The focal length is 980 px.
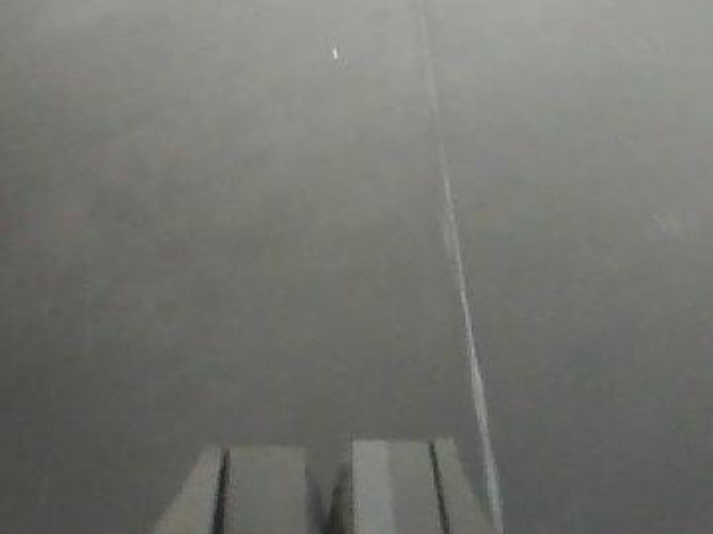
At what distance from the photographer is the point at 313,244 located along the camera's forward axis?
385 mm

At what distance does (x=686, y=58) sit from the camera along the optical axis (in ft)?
1.564

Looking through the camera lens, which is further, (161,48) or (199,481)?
(161,48)

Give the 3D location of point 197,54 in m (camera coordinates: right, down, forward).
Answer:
(-0.091, -0.122, 0.555)

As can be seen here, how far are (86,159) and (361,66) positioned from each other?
153 millimetres

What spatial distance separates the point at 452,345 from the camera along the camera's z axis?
1.067 feet

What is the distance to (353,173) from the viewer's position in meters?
0.427

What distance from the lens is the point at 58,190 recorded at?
1.452 ft

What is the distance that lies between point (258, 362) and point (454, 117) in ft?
0.597

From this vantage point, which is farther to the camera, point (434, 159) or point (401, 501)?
point (434, 159)

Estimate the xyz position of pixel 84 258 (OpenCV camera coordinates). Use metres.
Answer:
(-0.111, -0.004, 0.395)

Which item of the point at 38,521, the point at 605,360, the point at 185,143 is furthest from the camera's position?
the point at 185,143

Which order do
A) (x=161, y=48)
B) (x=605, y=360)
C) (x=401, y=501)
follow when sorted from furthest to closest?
(x=161, y=48)
(x=605, y=360)
(x=401, y=501)

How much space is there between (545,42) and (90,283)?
0.897ft

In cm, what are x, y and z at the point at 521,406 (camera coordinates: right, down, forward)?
(5.1, 4.3, 30.0)

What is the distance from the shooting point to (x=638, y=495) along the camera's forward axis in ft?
0.882

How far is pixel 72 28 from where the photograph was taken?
61.1 centimetres

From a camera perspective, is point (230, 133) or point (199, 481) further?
point (230, 133)

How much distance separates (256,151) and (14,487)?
209mm

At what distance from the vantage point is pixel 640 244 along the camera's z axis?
36.1 cm

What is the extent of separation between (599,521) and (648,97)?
0.811ft

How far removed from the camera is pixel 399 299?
350 millimetres

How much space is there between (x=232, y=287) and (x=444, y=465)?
0.268m
